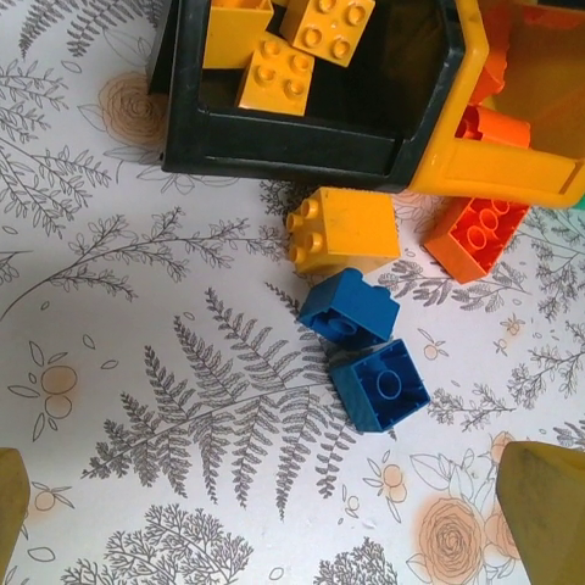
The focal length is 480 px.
Operator: After rotating the picture half a turn, is the orange-red lego at [478, 237] on the left or right of the yellow lego at [340, 228]? Format: JSON
Robot: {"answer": "left"}
Operator: From the camera's view, which of right or left makes the statement 'the yellow lego at [340, 228] lies to the ___ of the orange-red lego at [478, 237]' true? Format: JSON
Robot: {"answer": "left"}
